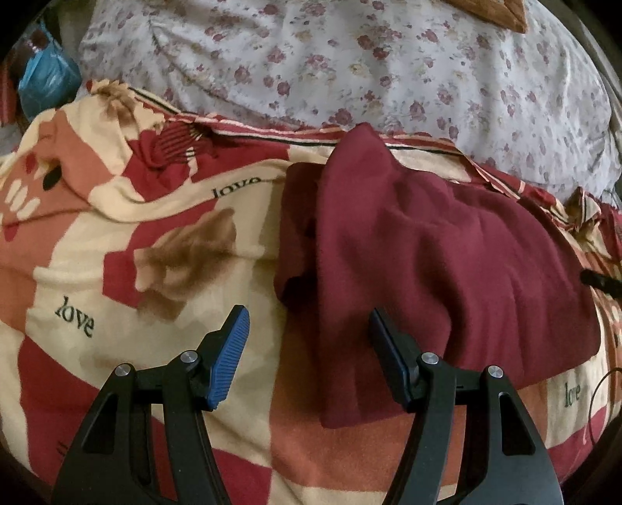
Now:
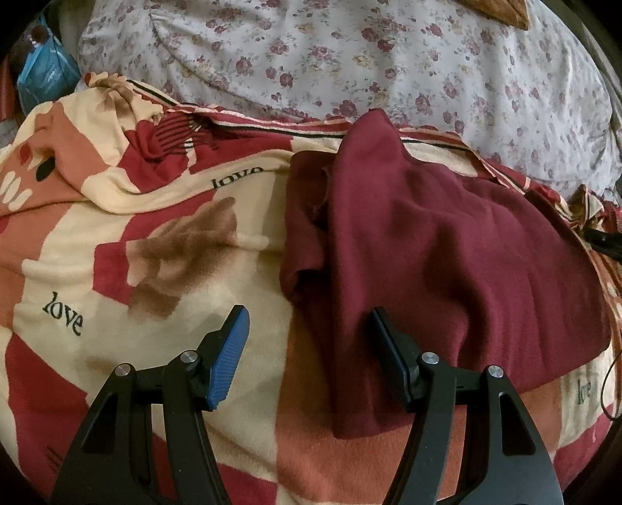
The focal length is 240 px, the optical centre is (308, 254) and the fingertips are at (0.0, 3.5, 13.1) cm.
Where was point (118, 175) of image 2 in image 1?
[123, 184]
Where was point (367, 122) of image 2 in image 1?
[355, 136]
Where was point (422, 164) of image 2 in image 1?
[412, 173]
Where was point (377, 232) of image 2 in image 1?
[364, 240]
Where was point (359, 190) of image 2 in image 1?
[347, 200]
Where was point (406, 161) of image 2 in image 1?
[395, 170]
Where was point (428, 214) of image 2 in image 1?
[414, 223]
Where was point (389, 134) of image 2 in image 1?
[377, 147]
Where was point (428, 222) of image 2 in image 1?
[414, 230]
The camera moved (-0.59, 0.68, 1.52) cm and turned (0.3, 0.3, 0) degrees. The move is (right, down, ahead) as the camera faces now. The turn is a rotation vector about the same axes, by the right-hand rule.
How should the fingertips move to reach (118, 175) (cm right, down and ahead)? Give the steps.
Same point in image 1: (123, 184)
Lens distortion: too large to triangulate
Depth by eye ≈ 18.9 cm
Right of the camera ≈ -20.5 cm
Down from the camera ≈ -8.7 cm
From the fingertips = (right, down, depth) - fingertips = (-20.5, -8.7, 18.9) - (0.0, 3.5, 13.1) = (-20.5, -12.2, 5.8) cm
Between the fingers? no
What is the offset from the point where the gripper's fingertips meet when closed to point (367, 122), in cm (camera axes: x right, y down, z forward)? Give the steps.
Same point in image 1: (355, 136)
Lens distortion: too large to triangulate
Depth by eye ≈ 16.6 cm
Right of the camera ≈ 4.7 cm
Down from the camera ≈ -10.6 cm
From the fingertips = (right, down, depth) - fingertips = (4.7, -10.6, 16.6) - (0.0, 3.5, 13.1) = (4.7, -14.1, 3.5) cm
Between the fingers? no
